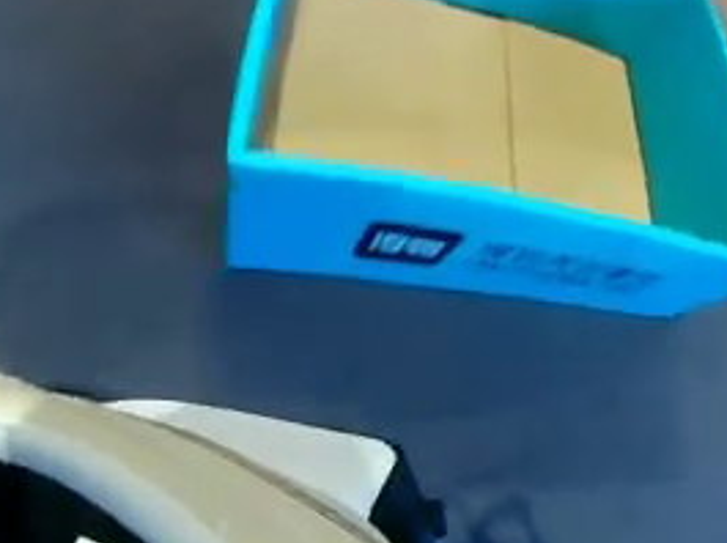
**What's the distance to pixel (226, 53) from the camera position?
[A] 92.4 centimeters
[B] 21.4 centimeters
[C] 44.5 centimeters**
[C] 44.5 centimeters

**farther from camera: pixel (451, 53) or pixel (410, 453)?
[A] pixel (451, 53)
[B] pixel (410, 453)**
[A] pixel (451, 53)

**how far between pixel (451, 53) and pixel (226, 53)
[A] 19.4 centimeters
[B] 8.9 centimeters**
[A] 19.4 centimeters

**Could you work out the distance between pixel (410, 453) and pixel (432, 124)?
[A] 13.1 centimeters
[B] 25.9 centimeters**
[B] 25.9 centimeters

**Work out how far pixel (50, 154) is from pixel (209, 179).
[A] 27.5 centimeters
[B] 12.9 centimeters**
[B] 12.9 centimeters

